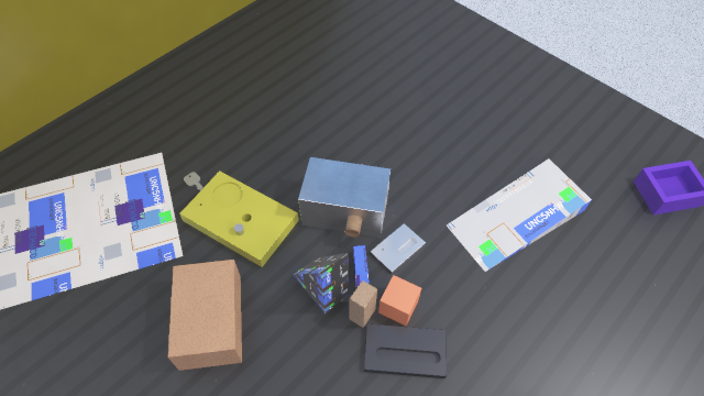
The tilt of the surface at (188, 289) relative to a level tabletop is 0°.
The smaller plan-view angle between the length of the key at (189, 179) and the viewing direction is 43°.
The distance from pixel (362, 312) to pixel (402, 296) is 6.1 centimeters.
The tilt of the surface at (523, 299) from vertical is 90°.
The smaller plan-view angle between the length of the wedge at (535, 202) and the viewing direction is 57°.
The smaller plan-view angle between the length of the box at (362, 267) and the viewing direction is 4°.
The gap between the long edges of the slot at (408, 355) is 1.6 centimeters.
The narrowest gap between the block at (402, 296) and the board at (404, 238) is 2.1 centimeters.
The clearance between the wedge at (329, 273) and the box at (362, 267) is 1.1 centimeters.
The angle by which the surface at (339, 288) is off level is 90°.
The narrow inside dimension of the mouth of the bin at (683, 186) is 4.9 centimeters.
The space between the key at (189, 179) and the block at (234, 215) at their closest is 0.7 centimeters.
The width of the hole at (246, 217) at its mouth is 1.5 centimeters.
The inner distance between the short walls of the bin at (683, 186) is 6.6 centimeters.
